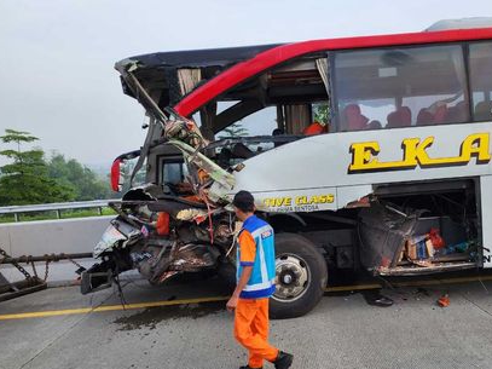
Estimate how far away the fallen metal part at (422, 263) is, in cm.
514.1
